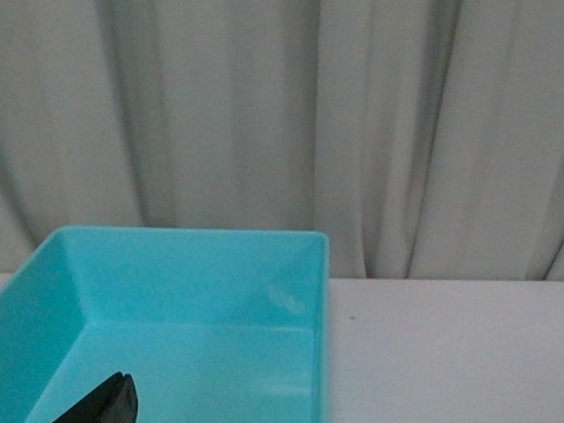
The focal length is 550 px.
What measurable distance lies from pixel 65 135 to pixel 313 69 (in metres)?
0.235

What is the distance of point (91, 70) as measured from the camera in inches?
19.36

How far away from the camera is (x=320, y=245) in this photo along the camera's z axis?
0.475 metres

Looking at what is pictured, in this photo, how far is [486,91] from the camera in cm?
48.5

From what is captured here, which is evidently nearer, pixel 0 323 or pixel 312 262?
pixel 0 323

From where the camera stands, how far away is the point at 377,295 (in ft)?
1.879

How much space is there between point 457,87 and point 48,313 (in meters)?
0.402

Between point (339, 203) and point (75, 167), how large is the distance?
25.7cm

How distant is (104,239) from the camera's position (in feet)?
1.626

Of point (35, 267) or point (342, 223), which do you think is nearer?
point (35, 267)

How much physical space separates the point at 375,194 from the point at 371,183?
0.014 metres

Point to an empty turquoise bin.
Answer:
(189, 267)

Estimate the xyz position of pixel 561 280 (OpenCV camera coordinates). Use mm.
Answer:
(311, 76, 596)

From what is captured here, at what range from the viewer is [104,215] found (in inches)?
22.12

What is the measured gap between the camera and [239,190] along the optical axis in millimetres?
550

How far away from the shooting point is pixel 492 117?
0.498 meters

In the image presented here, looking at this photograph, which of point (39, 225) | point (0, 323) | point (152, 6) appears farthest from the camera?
point (39, 225)

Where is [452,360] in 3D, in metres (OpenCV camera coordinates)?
(0.154, 0.134, 0.481)
